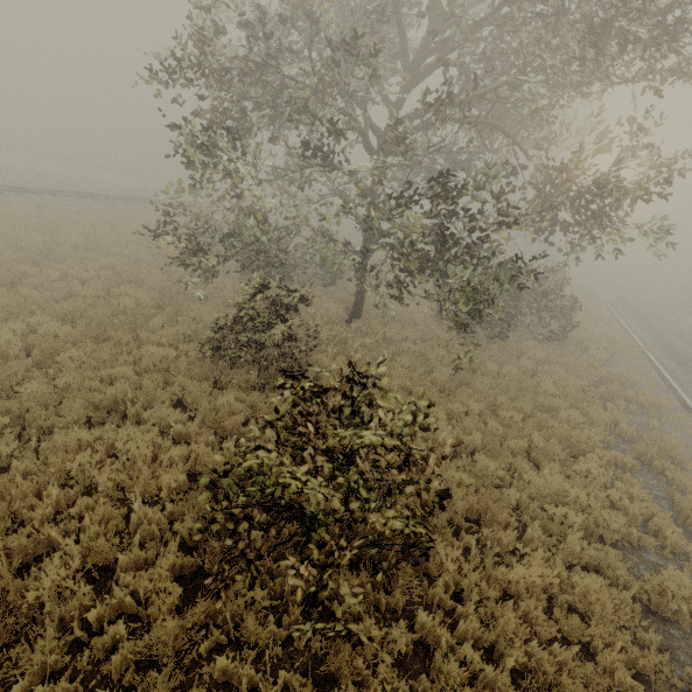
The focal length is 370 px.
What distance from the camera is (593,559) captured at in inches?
246

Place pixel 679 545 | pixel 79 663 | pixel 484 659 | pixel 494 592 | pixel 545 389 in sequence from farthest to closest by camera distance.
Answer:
pixel 545 389, pixel 679 545, pixel 494 592, pixel 484 659, pixel 79 663

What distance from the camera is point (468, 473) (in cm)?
762

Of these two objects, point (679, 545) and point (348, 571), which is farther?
point (679, 545)

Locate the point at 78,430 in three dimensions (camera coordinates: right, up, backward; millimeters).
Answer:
(-4397, -1390, -6189)

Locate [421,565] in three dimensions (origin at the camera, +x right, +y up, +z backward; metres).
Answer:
(1.17, -3.36, -5.66)

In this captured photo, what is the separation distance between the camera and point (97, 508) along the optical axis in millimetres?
5371

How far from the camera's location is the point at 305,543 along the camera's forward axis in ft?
19.1

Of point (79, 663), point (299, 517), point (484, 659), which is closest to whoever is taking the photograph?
point (79, 663)

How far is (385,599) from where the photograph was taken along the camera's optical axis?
5.12 m

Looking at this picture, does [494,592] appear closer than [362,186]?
Yes

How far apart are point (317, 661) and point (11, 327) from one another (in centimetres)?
994

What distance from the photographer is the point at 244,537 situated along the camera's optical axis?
396 cm

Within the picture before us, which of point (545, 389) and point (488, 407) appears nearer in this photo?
point (488, 407)

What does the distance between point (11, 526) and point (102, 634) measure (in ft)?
7.03

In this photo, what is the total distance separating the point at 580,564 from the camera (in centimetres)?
624

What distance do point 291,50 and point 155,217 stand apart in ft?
69.8

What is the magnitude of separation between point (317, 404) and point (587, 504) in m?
6.14

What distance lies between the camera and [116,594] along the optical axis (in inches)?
172

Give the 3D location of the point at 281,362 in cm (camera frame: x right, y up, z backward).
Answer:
(-169, -44, -990)

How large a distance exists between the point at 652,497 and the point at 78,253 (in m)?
20.7

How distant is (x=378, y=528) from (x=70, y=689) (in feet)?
11.3

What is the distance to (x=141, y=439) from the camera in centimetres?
654
